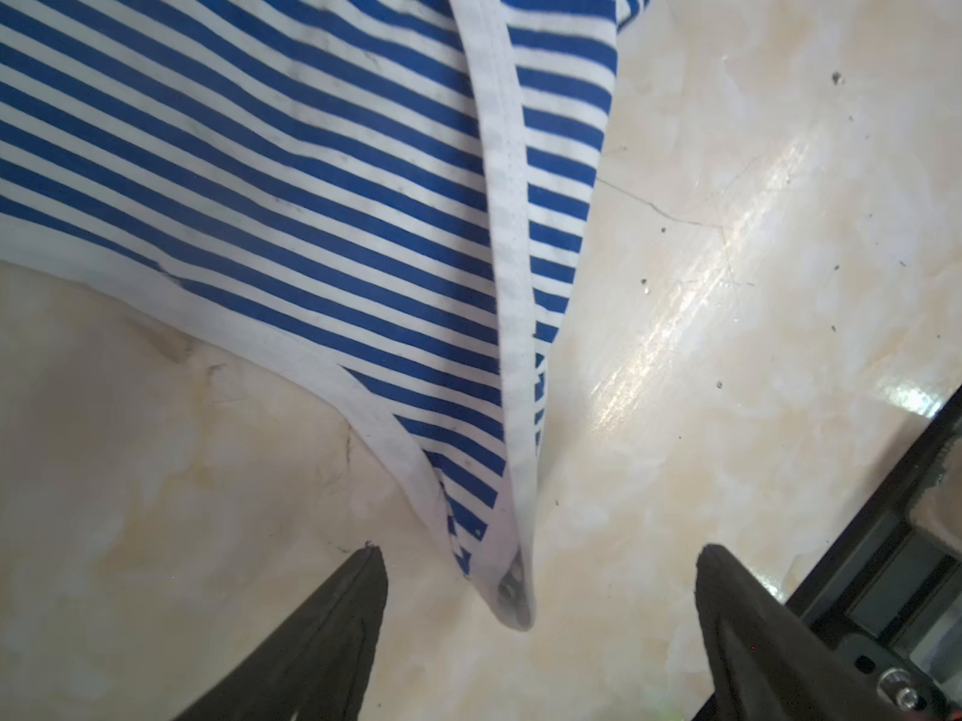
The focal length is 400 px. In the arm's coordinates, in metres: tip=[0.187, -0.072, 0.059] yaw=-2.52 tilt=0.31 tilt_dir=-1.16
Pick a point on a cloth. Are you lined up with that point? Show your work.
Cloth: at (307, 173)
Spot straight below the gripper: (519, 469)
Error right in the picture ≈ -0.066 m
Error up in the picture ≈ 0.095 m
Picture right, in the arm's axes = (cos(yaw), sin(yaw)) = (cos(-2.52), sin(-2.52)) = (-0.813, -0.582)
Picture up, in the arm's axes = (-sin(yaw), cos(yaw)) = (0.582, -0.813)
Move = error right × picture right + error up × picture up = -0.066 × (-0.813, -0.582) + 0.095 × (0.582, -0.813) = (0.109, -0.039) m
New position = tip + move = (0.187, -0.072) + (0.109, -0.039) = (0.296, -0.111) m
Length of the move = √(0.109² + (-0.039)²) = 0.116 m
Lined up (within 0.02 m)? 0.116 ≥ 0.02, so no
